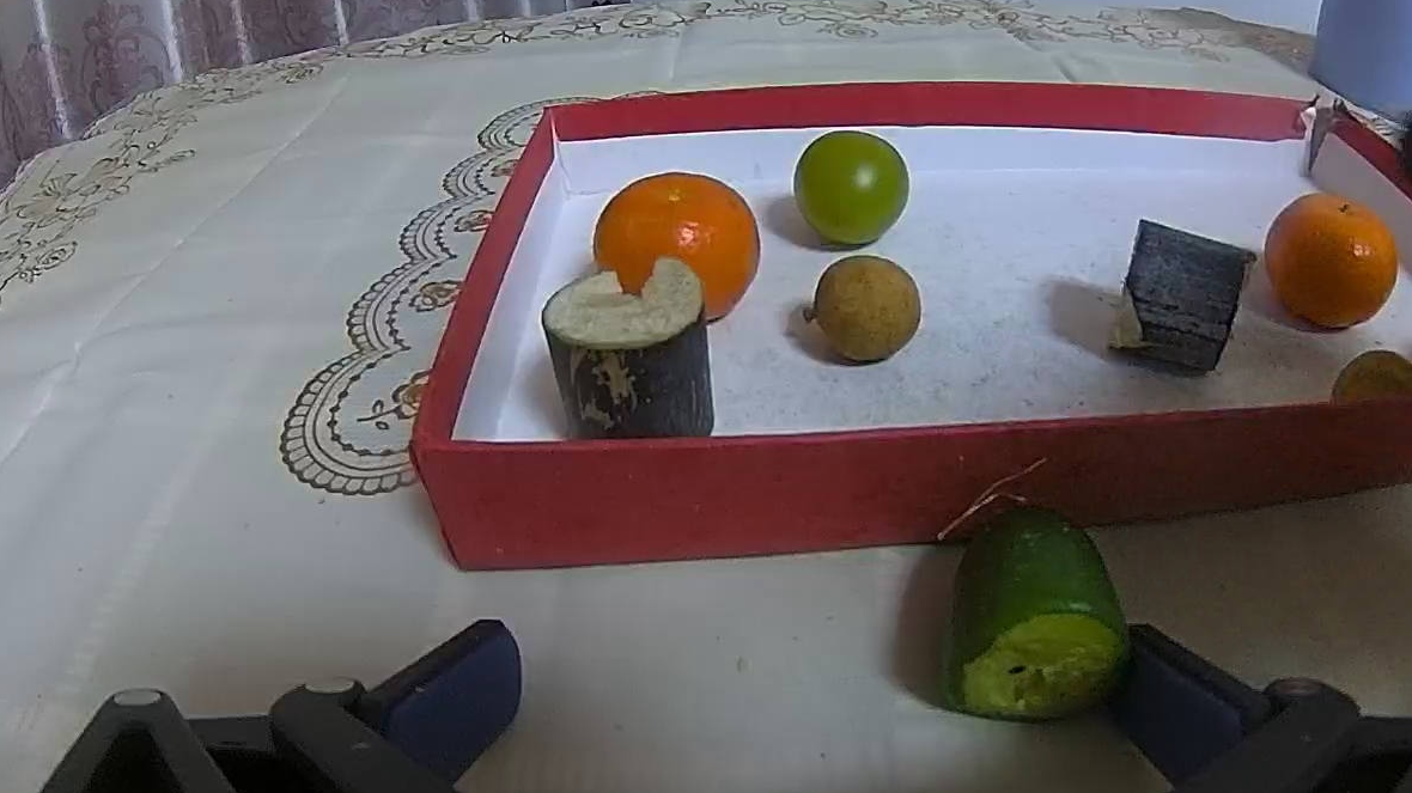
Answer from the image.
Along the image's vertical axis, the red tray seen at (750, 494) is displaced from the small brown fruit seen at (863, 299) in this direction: down.
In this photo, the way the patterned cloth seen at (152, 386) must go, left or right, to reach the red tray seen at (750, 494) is right.
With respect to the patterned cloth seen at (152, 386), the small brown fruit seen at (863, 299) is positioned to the right in the frame.
